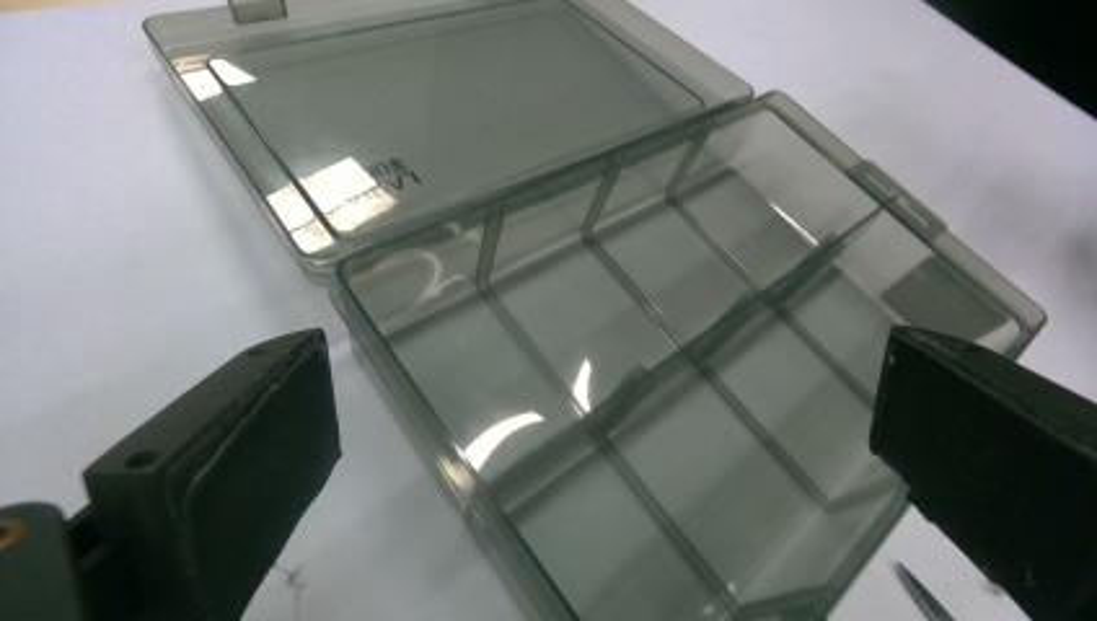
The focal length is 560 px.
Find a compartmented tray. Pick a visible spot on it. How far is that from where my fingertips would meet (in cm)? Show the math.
Where the fingertips would meet: at (596, 348), depth ≈ 11.4 cm
Compartmented tray: at (622, 327), depth ≈ 19.8 cm
Forward = object depth − fingertip depth = 19.8 − 11.4 = 8.4 cm
Right of the fingertips ≈ 1.6 cm
Down from the fingertips ≈ -0.2 cm
Total distance = √(forward² + right² + down²) = √(8.4² + 1.6² + (-0.2)²) = 8.6 cm
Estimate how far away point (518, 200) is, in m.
0.17
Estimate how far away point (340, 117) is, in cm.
21.8
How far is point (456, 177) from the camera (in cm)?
21.6
